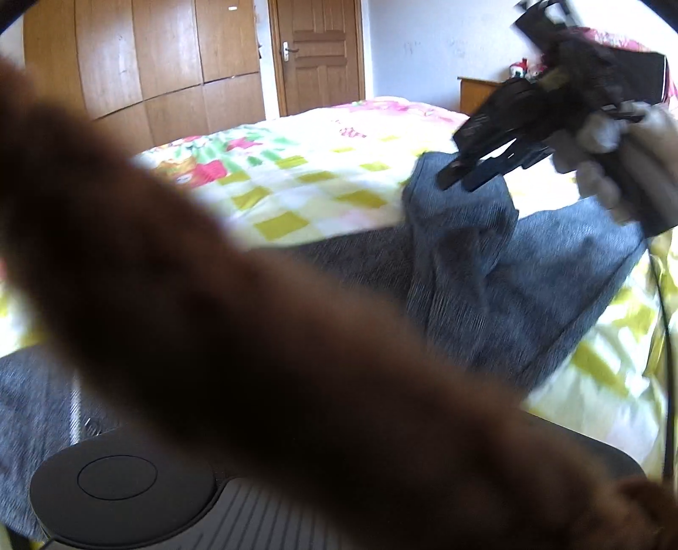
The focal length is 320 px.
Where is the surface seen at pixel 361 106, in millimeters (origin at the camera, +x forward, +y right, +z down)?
(1136, 89, -760)

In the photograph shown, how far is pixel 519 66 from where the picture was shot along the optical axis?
1.310m

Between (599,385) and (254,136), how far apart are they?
90.7cm

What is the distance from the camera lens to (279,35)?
2052mm

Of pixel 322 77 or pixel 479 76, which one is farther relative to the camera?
pixel 322 77

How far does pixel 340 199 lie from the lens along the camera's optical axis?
15.41 inches

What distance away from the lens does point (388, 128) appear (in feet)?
2.295

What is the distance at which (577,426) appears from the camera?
14.2 cm

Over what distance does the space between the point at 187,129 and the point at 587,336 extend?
2335 millimetres

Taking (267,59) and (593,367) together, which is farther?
(267,59)

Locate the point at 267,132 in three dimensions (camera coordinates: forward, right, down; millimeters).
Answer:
(813, -207, -462)

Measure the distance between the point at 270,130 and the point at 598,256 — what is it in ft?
2.815

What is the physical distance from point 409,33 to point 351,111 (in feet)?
6.459

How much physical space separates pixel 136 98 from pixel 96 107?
0.946 ft

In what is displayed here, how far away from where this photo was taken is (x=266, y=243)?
0.321m

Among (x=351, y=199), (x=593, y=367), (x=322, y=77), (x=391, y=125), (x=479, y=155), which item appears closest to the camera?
(x=593, y=367)

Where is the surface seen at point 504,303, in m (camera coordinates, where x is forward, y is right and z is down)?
(0.230, 0.133, 0.008)

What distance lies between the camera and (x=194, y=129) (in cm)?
181.8

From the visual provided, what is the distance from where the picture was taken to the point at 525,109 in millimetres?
162

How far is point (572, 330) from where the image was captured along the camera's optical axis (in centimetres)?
19.5

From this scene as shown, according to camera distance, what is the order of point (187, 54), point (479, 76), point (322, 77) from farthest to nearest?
point (322, 77), point (479, 76), point (187, 54)

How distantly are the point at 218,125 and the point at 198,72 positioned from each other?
436 mm

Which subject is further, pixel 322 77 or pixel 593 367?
pixel 322 77
